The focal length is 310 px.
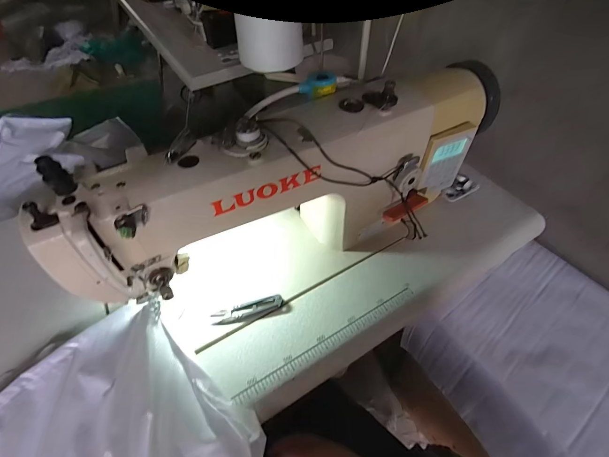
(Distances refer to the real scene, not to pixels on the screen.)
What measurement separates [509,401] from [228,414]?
1.651 ft

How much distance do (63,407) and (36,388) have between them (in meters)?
0.042

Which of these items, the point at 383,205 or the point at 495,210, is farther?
the point at 495,210

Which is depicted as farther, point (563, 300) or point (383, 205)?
point (563, 300)

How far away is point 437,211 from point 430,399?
677 millimetres

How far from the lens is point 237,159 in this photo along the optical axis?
31.2 cm

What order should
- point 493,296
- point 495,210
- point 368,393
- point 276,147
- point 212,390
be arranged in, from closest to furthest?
1. point 276,147
2. point 212,390
3. point 495,210
4. point 493,296
5. point 368,393

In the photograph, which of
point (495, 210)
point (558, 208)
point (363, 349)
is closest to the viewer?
point (363, 349)

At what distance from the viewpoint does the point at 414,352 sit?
73.4 cm

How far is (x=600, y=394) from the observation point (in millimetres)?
540

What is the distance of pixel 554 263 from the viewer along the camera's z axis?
0.709 metres

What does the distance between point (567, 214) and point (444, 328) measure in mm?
582

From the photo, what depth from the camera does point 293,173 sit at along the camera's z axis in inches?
13.19

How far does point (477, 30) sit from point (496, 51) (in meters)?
0.073

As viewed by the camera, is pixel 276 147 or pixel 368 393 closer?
pixel 276 147

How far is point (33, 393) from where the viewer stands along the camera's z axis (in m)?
0.363

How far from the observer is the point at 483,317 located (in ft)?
2.084

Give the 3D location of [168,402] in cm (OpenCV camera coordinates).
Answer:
(-15.9, 20.3, 36.0)

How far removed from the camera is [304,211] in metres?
0.547

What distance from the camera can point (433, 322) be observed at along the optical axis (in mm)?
643

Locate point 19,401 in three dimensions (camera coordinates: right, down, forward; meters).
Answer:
(-0.329, 0.199, 0.355)

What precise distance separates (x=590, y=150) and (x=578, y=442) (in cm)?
65.9

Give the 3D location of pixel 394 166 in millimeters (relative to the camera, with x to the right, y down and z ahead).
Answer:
(122, -84, 415)
